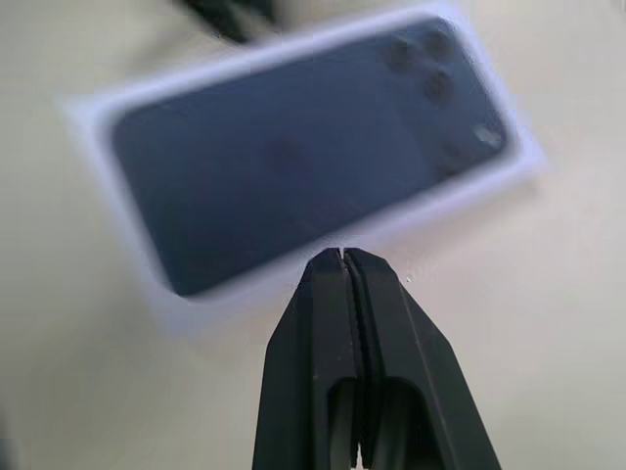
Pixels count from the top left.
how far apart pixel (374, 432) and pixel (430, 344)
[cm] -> 1.7 cm.
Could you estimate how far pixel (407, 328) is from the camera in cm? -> 6.5 cm.
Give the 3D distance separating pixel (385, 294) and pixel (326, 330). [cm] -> 1.4 cm.
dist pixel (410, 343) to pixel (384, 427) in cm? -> 1.5 cm.
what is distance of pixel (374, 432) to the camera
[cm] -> 6.4 cm.
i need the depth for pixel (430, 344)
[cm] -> 6.5 cm.
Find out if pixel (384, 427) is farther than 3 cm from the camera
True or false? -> True.
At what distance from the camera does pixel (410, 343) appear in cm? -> 6.2 cm.
